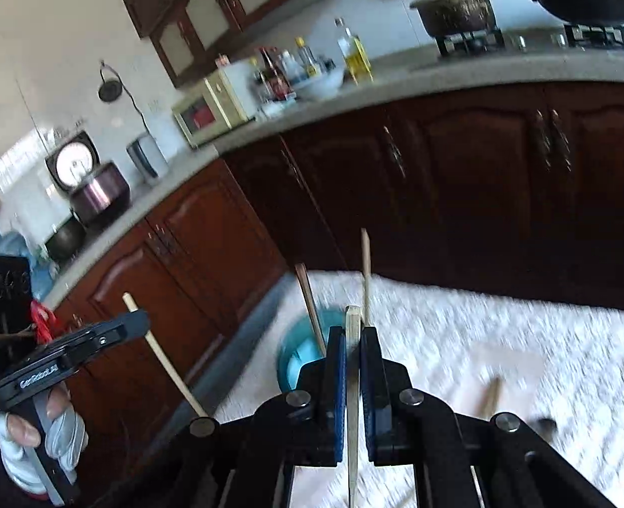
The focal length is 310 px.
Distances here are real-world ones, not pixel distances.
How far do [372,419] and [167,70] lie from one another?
6.529ft

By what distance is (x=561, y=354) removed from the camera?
0.845 feet

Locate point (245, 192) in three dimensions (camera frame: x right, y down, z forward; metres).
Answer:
(-0.300, -0.274, 1.338)

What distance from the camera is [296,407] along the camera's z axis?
0.074 meters

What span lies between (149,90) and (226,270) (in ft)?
3.800

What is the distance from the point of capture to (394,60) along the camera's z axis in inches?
40.33

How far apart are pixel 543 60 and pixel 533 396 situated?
1.970ft

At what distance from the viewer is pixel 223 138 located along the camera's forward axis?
1166 millimetres

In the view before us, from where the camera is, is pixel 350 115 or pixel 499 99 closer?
pixel 499 99

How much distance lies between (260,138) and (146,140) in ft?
1.865

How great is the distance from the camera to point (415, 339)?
398 millimetres

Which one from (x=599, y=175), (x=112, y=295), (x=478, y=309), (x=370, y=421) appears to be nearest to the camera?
(x=370, y=421)

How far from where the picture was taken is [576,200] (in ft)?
1.766

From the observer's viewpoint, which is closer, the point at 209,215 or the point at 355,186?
the point at 355,186

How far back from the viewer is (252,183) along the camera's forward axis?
4.134ft

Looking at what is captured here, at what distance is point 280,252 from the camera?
1.538 metres

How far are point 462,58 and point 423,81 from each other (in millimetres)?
145

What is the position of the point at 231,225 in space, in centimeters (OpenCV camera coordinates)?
(-35.3, -12.6, 132.1)

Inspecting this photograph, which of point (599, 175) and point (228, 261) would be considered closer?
point (599, 175)

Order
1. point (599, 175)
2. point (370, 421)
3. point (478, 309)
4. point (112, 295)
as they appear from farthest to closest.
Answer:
point (112, 295) → point (599, 175) → point (478, 309) → point (370, 421)

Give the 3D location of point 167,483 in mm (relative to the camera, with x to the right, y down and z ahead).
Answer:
(-36, 53, 52)

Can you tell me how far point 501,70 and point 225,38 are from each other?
3.911 feet

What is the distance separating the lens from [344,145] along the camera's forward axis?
34.35 inches
